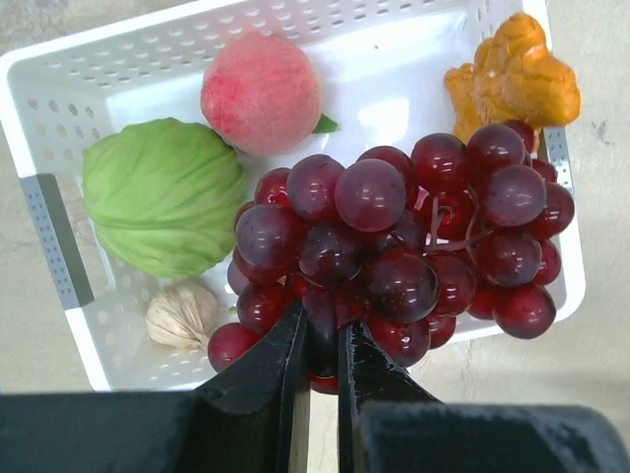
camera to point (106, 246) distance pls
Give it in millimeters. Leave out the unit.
266
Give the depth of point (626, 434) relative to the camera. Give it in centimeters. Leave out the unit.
31.7
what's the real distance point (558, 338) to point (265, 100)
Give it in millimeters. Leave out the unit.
275
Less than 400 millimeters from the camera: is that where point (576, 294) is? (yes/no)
yes
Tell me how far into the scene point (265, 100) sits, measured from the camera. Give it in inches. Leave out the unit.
9.6
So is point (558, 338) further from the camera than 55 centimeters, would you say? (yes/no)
no
